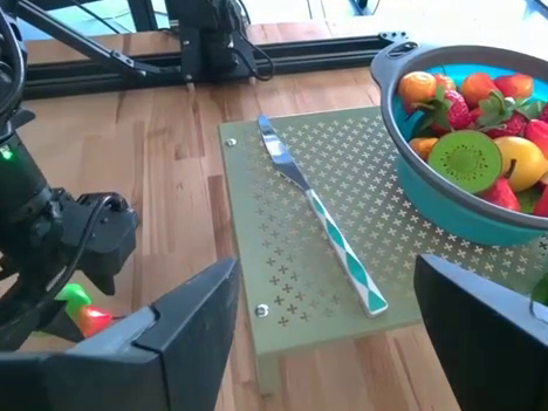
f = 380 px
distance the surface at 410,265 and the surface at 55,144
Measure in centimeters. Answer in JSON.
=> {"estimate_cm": 53.8}
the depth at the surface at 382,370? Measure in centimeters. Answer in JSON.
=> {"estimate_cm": 38.4}
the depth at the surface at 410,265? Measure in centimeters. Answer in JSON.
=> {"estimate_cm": 28.9}
